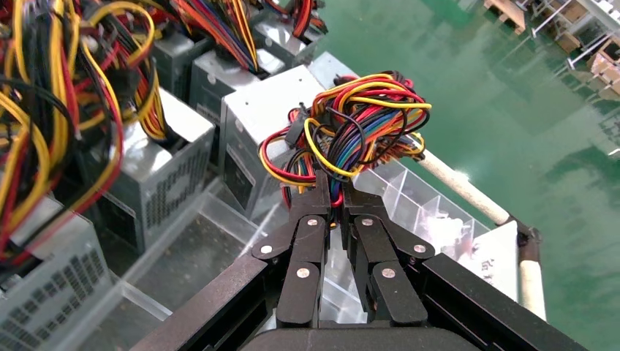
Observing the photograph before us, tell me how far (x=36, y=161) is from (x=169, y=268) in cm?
23.6

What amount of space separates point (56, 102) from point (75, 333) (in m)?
0.230

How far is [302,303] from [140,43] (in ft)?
0.679

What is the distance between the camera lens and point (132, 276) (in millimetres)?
310

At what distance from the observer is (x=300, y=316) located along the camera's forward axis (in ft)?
0.244

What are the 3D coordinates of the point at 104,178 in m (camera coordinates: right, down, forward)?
(-0.106, 0.000, 0.161)

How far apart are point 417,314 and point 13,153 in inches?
6.70

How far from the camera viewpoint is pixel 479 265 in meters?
0.525

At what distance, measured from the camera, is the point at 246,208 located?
0.387 meters

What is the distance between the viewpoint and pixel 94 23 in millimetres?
175

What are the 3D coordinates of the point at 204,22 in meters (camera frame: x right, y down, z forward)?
(-0.101, -0.147, 0.296)

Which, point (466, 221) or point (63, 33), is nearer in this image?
point (63, 33)

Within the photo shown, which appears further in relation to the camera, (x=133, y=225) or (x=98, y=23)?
(x=133, y=225)

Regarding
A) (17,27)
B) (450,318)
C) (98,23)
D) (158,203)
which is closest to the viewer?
(450,318)

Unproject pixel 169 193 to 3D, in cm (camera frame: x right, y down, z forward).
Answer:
(-12.8, 1.3, 28.5)

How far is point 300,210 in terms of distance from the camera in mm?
127

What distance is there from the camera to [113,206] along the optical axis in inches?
11.03

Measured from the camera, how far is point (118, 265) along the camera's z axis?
0.329m

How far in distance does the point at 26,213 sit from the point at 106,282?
144mm

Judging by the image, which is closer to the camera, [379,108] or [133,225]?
[379,108]

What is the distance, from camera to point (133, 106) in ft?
0.686

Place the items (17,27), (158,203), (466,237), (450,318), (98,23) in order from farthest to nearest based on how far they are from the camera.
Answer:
1. (466,237)
2. (158,203)
3. (98,23)
4. (17,27)
5. (450,318)

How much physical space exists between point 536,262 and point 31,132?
0.684m
